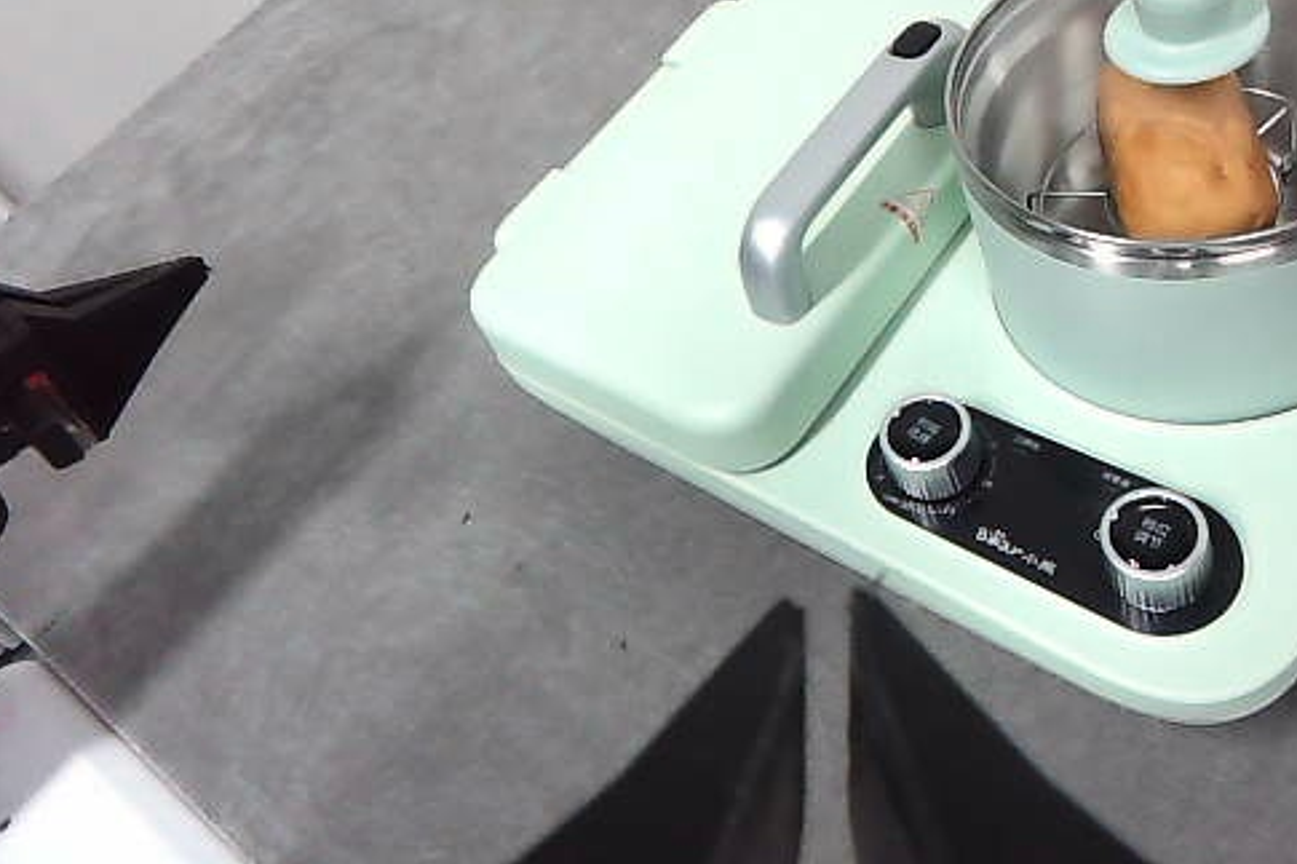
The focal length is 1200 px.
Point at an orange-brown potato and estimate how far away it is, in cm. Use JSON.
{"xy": [1188, 167], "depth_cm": 37.8}
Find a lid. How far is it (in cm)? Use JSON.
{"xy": [613, 306], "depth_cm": 47.3}
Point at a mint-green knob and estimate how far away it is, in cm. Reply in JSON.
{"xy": [1188, 25], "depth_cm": 35.6}
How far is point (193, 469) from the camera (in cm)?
60.9
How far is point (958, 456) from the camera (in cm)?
40.8
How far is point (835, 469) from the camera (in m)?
0.44
